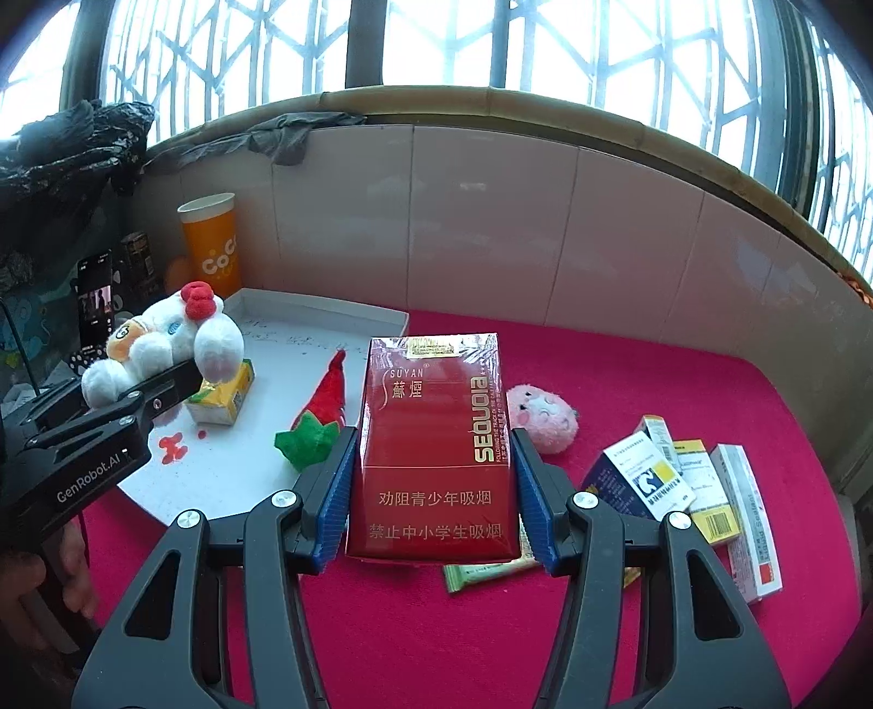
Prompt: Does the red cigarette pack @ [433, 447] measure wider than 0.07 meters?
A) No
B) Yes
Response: A) No

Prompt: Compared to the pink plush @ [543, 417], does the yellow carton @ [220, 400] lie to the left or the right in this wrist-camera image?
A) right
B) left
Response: B) left

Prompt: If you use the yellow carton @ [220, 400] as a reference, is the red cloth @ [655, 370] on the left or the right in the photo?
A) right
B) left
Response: A) right

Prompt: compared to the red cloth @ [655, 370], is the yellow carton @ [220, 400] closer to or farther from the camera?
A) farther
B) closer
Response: B) closer

